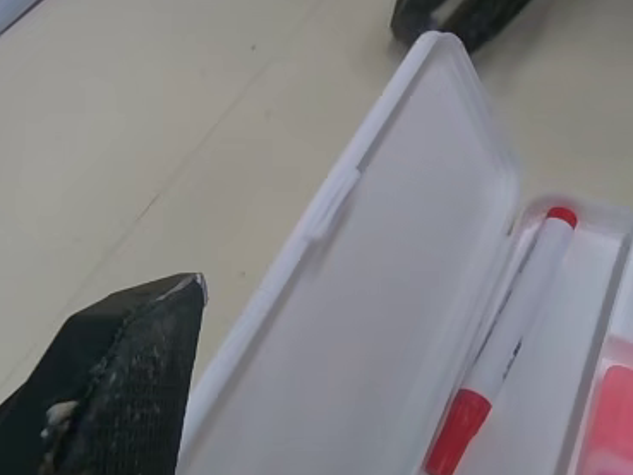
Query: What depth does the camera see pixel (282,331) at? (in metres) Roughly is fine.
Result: about 0.19 metres
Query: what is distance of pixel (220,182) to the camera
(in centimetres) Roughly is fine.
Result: about 35 centimetres
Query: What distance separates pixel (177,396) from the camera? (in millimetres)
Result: about 92 millimetres
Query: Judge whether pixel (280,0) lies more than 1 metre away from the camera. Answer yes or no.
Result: no
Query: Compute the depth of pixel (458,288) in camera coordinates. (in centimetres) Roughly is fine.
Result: about 26 centimetres
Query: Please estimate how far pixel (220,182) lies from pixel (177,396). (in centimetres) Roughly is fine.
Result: about 27 centimetres
